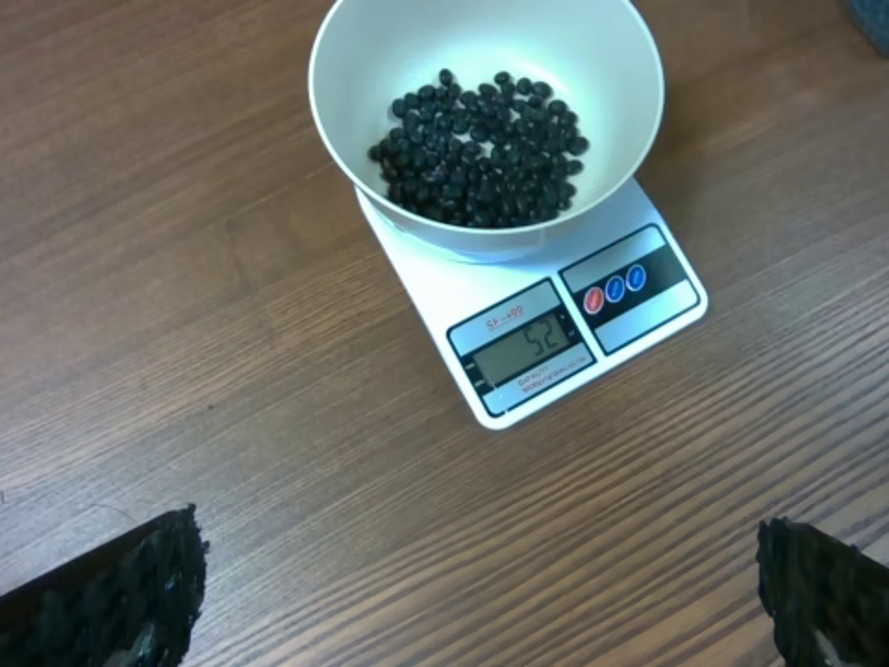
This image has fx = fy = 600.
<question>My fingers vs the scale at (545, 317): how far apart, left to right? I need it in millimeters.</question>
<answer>27 to the right</answer>
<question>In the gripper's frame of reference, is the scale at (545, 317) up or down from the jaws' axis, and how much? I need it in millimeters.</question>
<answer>66 down</answer>
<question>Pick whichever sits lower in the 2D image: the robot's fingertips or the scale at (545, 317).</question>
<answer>the robot's fingertips</answer>
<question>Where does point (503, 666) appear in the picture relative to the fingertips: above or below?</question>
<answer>below</answer>
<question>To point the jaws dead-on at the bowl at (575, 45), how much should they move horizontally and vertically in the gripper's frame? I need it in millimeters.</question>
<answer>44 to the right / 70 up</answer>
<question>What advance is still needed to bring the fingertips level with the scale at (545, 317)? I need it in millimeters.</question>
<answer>234</answer>
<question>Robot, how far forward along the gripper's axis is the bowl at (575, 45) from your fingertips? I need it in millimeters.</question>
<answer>297</answer>
